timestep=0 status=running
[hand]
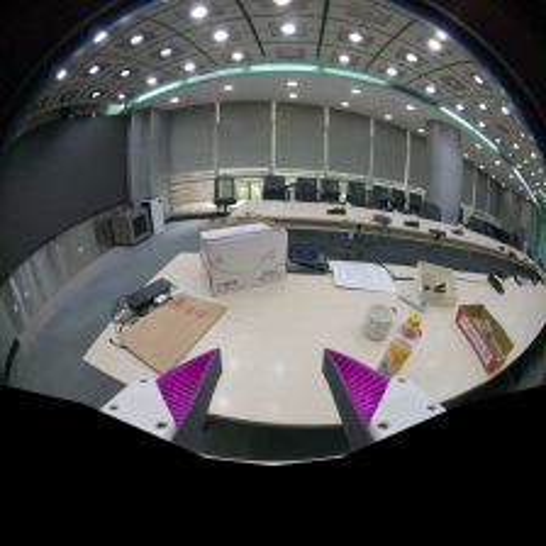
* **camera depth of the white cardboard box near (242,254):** 0.76 meters
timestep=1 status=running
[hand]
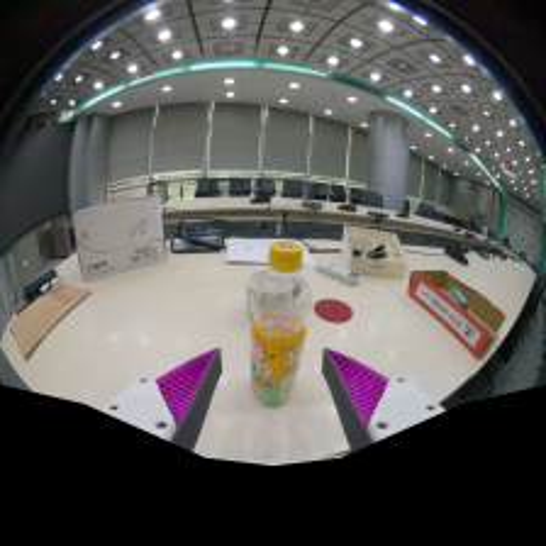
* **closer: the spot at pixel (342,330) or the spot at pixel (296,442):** the spot at pixel (296,442)
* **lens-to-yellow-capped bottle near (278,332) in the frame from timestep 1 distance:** 0.20 meters
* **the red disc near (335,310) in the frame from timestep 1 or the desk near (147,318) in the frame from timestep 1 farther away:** the red disc
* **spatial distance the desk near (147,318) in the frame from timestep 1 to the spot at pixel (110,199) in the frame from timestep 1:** 5.51 meters
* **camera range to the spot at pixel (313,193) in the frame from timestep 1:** 5.35 meters
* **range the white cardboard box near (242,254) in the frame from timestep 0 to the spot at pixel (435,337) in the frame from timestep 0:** 0.77 meters
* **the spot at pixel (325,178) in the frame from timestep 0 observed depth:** 4.91 meters
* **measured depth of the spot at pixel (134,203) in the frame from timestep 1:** 0.52 meters
